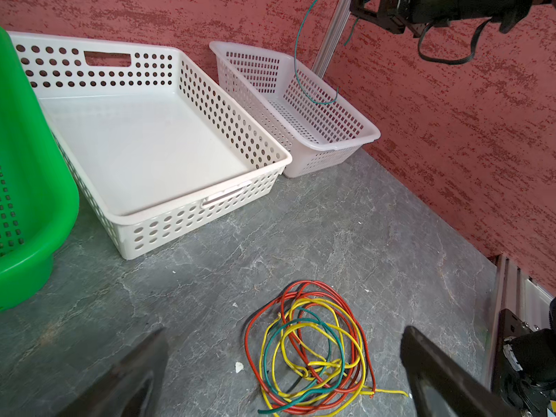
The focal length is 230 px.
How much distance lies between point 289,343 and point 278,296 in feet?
0.175

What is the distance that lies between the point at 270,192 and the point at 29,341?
1.061ft

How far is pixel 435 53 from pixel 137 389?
780 mm

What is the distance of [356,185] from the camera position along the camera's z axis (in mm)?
548

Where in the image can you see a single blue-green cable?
[296, 72]

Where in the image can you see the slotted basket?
[322, 158]

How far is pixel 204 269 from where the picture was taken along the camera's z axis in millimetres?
293

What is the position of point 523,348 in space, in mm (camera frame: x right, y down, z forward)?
(374, 200, 346)

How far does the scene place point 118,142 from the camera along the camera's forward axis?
1.204 ft

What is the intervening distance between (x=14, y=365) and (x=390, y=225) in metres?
0.548

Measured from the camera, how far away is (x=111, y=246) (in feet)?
0.893

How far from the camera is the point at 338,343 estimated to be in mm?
274

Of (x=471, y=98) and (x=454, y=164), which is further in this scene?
(x=454, y=164)

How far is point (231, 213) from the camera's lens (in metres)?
0.363

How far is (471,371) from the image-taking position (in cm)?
33.6

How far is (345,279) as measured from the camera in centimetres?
36.3

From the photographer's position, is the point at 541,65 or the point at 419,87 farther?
the point at 419,87

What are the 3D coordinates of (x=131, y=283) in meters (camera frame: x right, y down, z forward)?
(-0.157, 0.075, 0.256)

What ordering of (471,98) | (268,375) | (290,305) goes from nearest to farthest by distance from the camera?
(268,375) → (290,305) → (471,98)
